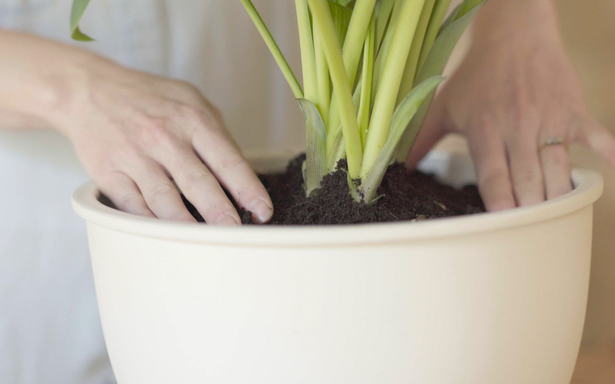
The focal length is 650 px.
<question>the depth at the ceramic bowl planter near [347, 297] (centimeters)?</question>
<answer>From the viewpoint of this photo, the ceramic bowl planter near [347, 297] is 41.8 centimeters away.</answer>
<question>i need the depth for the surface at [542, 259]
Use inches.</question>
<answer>The surface at [542, 259] lies at roughly 17.9 inches from the camera.</answer>
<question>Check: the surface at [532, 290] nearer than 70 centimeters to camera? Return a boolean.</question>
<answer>true</answer>
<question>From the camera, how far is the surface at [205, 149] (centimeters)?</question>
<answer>In this image, the depth of the surface at [205, 149] is roughly 59.0 centimeters.</answer>
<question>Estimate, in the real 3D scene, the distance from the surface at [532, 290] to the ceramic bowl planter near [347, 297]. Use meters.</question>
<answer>The distance separating the surface at [532, 290] and the ceramic bowl planter near [347, 297] is roughly 0.137 meters.</answer>
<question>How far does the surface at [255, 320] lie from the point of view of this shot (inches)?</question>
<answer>From where the picture was taken, the surface at [255, 320] is about 16.8 inches away.</answer>
